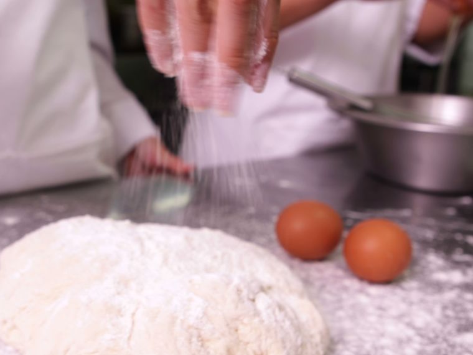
The distance from the camera to the brown egg at <378, 250> is 63.2 cm.
In camera coordinates, the surface at <313, 218> has a depth of 66.1 cm.
Between the surface at <157, 265> and the surface at <35, 88>, the one more in the foreground is the surface at <157, 265>.
The surface at <422, 185> appears at a camera distance of 84.2 cm.
Between the surface at <35, 88> and the brown egg at <378, 250>, the distance is 33.3 cm.
